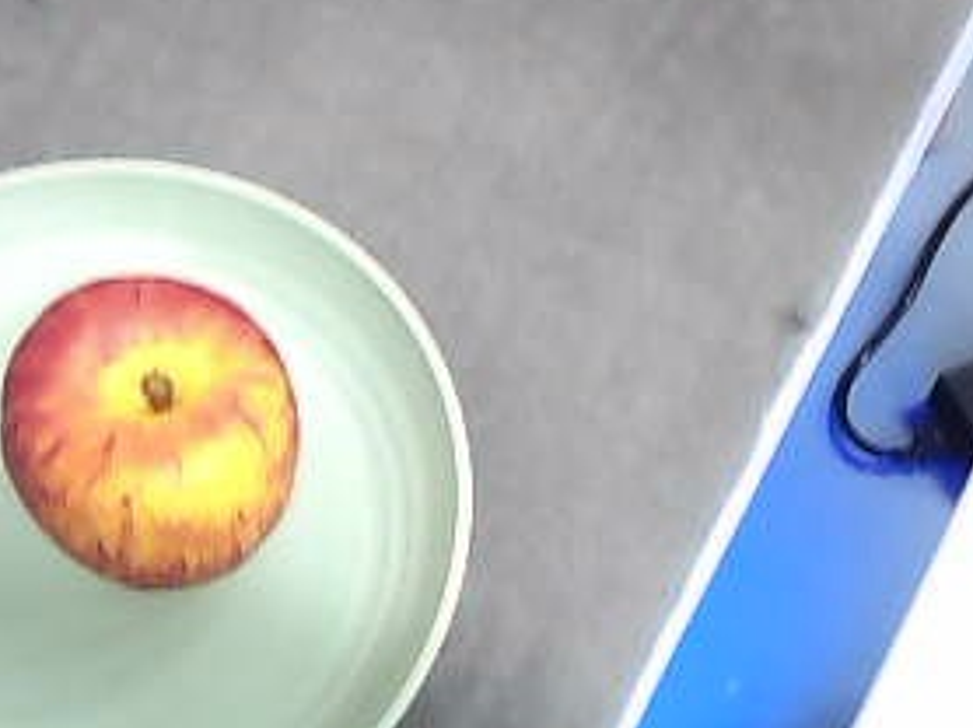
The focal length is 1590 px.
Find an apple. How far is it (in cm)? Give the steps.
Pixel: (152, 432)
Edge pixels: (150, 278), (150, 586)
Size in pixels = 586 − 278 = 308 px
Actual size ≈ 7.2 cm
Distance from the camera = focal length × actual size / size in pixels = 1590 × 7.2 / 308 = 37.2 cm
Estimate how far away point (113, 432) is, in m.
0.36
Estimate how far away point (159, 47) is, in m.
0.47
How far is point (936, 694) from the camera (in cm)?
39.6
